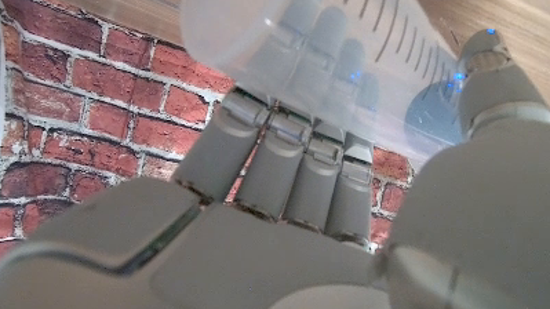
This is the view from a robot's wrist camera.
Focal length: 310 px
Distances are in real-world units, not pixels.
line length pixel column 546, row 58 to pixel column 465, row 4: 81 mm
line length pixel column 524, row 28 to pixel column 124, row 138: 706 mm
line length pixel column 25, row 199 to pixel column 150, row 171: 198 mm
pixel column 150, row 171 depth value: 698 mm
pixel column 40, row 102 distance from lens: 677 mm
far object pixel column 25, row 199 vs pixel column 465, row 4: Pixel column 25, row 199
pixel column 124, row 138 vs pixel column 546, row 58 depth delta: 510 mm
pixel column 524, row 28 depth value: 172 mm
